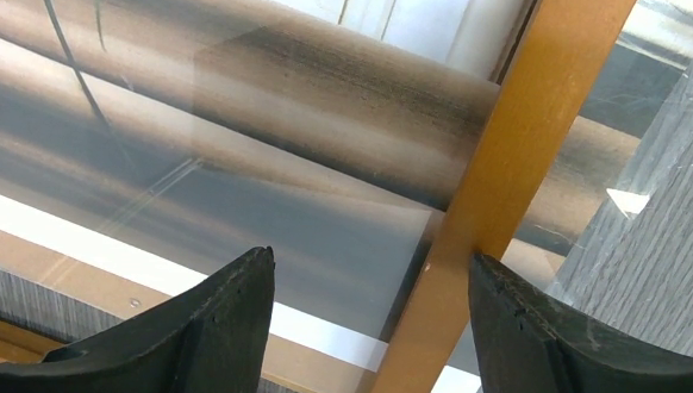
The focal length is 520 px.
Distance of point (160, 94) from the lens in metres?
0.17 m.
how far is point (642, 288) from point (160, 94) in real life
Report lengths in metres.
0.18 m.
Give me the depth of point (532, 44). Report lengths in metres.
0.12 m.
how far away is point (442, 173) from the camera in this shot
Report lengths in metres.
0.16 m.
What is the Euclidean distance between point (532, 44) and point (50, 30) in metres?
0.15 m.
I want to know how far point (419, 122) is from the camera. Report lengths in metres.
0.16 m.
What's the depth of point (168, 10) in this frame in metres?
0.16 m.
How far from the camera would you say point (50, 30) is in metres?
0.17 m.
